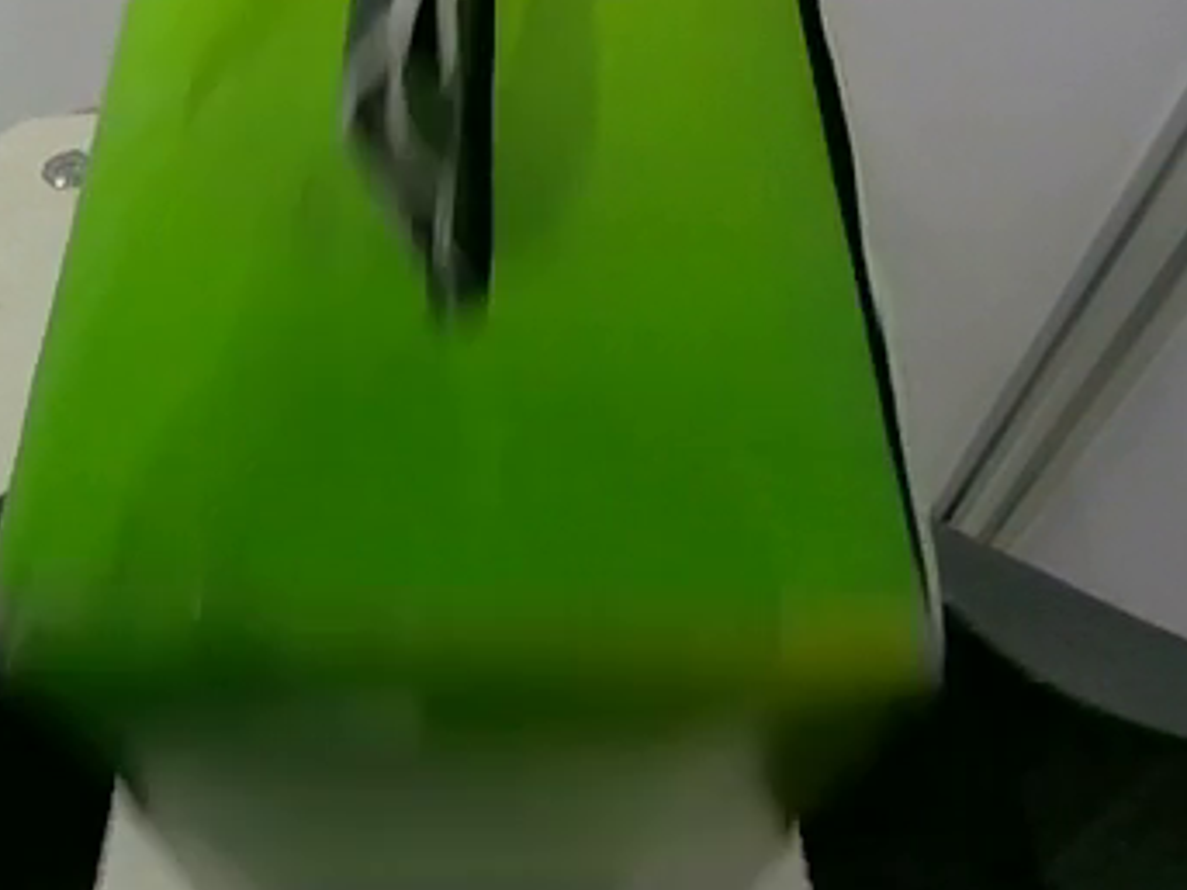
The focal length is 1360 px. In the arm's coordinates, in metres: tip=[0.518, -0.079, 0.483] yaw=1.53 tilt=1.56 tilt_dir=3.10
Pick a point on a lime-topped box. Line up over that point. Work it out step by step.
Lime-topped box: at (472, 632)
Spot straight below the gripper: (444, 444)
Offset right in the picture ≈ 0.000 m
Offset up in the picture ≈ -0.049 m
Picture right, in the arm's axes = (cos(yaw), sin(yaw)) = (cos(1.53), sin(1.53)) = (0.041, 0.999)
Picture up, in the arm's axes = (-sin(yaw), cos(yaw)) = (-0.999, 0.041)
Move = offset right * picture right + offset up * picture up = 0.000 * (0.041, 0.999) + (-0.049) * (-0.999, 0.041) = (0.049, -0.002) m
Goal = tip + move = (0.518, -0.079) + (0.049, -0.002) = (0.567, -0.081) m
Length of the move = sqrt(0.049^2 + (-0.002)^2) = 0.049 m
Lined up to begin with (within 0.02 m)? 0.049 >= 0.02, so no
